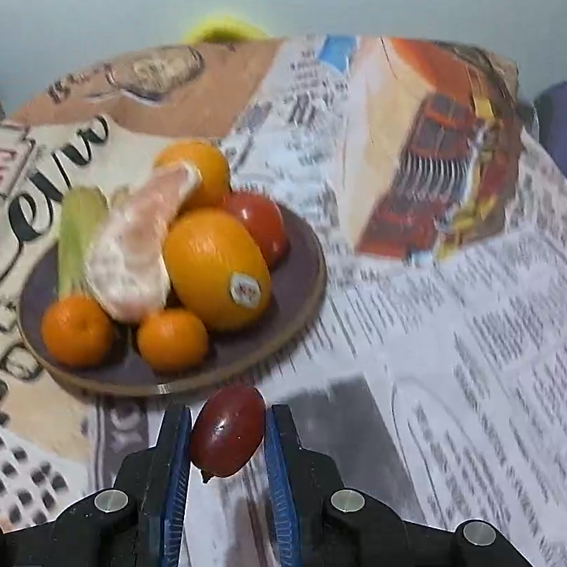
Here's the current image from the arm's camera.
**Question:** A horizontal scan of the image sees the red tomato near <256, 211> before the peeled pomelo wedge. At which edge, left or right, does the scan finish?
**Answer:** left

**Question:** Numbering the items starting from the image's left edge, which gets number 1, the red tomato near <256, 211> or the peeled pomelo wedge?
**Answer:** the peeled pomelo wedge

